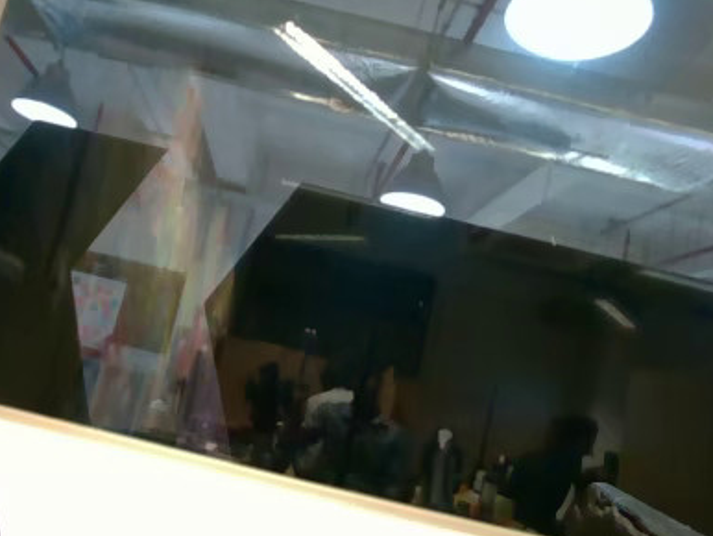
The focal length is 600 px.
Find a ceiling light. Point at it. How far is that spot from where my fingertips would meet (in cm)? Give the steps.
Where the fingertips would meet: at (273, 518), depth ≈ 9.5 cm
Ceiling light: at (580, 13), depth ≈ 92.9 cm
Forward = object depth − fingertip depth = 92.9 − 9.5 = 83.4 cm
Right of the fingertips ≈ 47.1 cm
Down from the fingertips ≈ -49.0 cm
Straight-line distance = √(forward² + right² + down²) = √(83.4² + 47.1² + (-49.0)²) = 107.6 cm
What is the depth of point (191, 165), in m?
0.90
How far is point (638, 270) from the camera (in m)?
0.92
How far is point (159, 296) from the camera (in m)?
0.89
